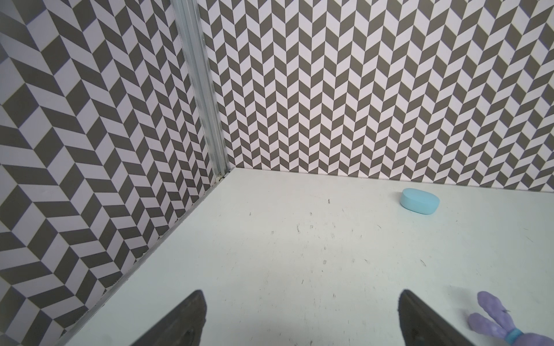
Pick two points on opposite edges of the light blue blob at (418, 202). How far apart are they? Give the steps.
True size ≈ 3.7 cm
Edge pixels: (416, 212), (422, 191)
Size in pixels = sqrt((422 - 416)^2 + (212 - 191)^2) = 22 px
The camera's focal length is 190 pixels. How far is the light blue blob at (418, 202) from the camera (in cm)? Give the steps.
Distance = focal length * true size / size in pixels = 190 * 3.7 / 22 = 32.0 cm
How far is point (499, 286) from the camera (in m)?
0.23
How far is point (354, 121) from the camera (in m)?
0.43
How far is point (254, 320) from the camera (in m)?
0.20
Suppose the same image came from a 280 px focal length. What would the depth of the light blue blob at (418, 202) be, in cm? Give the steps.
Distance = focal length * true size / size in pixels = 280 * 3.7 / 22 = 47.1 cm
